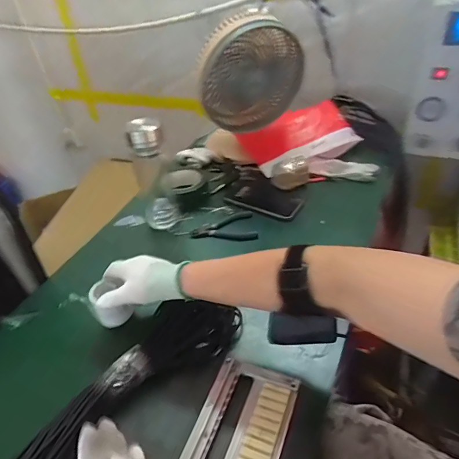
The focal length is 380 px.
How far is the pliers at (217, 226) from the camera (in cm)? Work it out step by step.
Edges: (190, 233), (258, 233)
Actual size across the view ~ 13.0 cm
Apparent size = 258 - 190 = 68 px
Distance = focal length * actual size / apparent size = 380 * 13.0 / 68 = 72.6 cm
